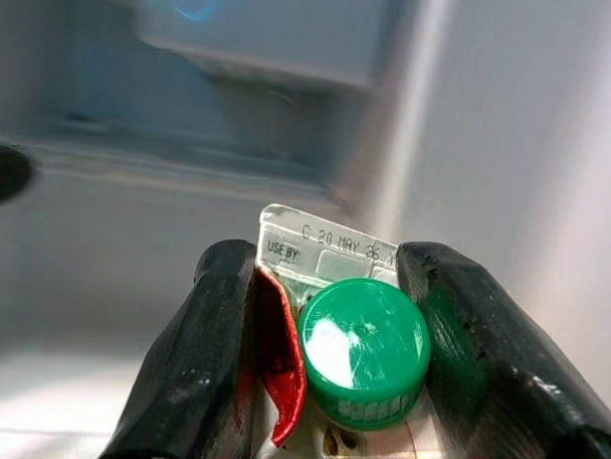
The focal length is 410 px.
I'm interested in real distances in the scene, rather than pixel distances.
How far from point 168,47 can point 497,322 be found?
0.284 metres

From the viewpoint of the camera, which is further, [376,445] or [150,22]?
[150,22]

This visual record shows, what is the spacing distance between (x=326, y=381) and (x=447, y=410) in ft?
0.073

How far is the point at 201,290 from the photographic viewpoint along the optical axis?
69 millimetres

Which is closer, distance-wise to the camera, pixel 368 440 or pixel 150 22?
pixel 368 440

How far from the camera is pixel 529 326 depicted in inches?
2.46

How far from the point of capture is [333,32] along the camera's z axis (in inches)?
11.02

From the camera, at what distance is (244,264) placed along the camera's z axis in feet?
0.258

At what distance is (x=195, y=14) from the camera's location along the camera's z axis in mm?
271

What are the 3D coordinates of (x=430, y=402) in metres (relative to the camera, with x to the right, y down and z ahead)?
(0.024, 0.033, 0.078)

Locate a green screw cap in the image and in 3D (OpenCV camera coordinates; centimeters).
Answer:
[364, 350], at (1.0, 2.2, 7.3)

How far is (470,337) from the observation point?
6.4 cm

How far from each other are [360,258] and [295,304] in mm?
23

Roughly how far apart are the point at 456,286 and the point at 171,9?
0.279 meters

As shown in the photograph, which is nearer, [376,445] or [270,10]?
[376,445]

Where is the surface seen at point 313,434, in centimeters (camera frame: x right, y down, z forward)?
(0.1, 3.8, 7.5)

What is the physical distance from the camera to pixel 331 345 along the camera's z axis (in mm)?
73

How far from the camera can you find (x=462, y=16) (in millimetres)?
212
